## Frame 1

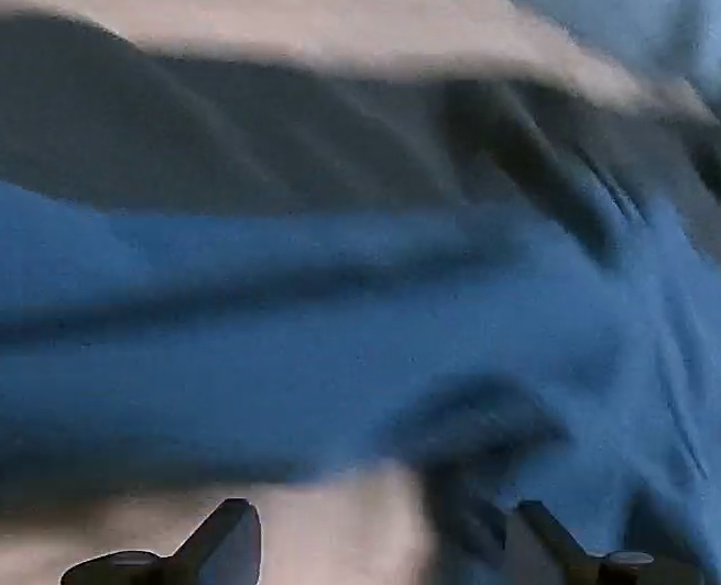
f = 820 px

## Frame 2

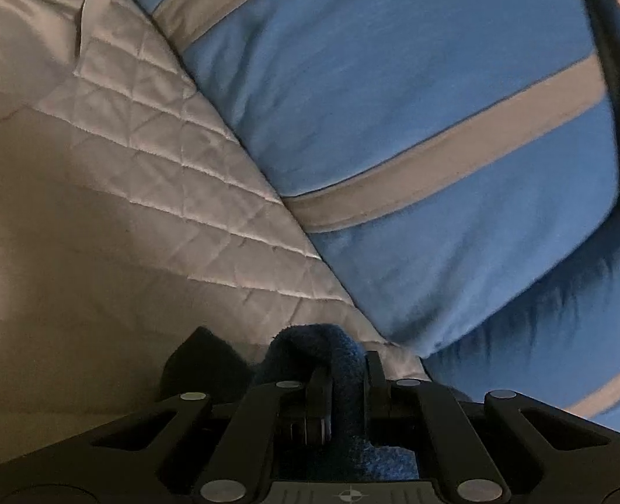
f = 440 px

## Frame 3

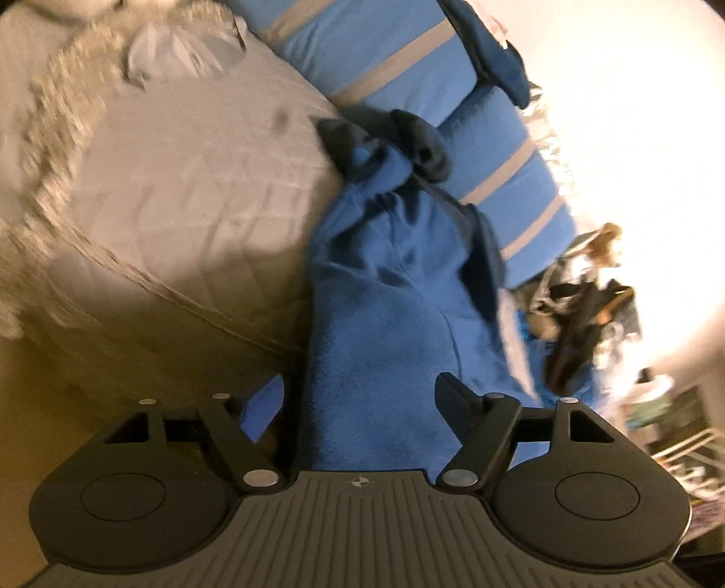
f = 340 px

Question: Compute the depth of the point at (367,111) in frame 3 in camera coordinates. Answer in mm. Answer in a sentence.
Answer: Its depth is about 568 millimetres.

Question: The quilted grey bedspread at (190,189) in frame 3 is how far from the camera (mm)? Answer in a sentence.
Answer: The camera is 229 millimetres from the quilted grey bedspread at (190,189) in frame 3.

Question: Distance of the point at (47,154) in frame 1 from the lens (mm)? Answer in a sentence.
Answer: It's about 196 millimetres away.

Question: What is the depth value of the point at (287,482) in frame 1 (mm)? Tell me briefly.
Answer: Maybe 178 millimetres.

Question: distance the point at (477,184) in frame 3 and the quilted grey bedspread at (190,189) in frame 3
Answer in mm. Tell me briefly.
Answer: 637 millimetres

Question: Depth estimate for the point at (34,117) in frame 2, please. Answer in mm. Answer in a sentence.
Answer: I'd say 199 millimetres.

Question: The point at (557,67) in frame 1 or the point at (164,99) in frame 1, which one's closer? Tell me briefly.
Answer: Looks like the point at (164,99) in frame 1.

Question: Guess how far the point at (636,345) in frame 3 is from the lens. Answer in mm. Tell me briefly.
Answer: 960 millimetres.

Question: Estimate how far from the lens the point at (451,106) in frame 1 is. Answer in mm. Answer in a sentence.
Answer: I'd say 316 millimetres.

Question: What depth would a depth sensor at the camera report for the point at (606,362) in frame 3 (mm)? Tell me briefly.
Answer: Estimated at 880 millimetres.

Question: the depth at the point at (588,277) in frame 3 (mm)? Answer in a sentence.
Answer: Its depth is about 902 millimetres.

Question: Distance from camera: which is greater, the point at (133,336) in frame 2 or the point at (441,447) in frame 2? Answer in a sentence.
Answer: The point at (133,336) in frame 2 is farther.

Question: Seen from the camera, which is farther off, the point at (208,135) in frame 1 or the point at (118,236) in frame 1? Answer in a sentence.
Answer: The point at (208,135) in frame 1 is deeper.

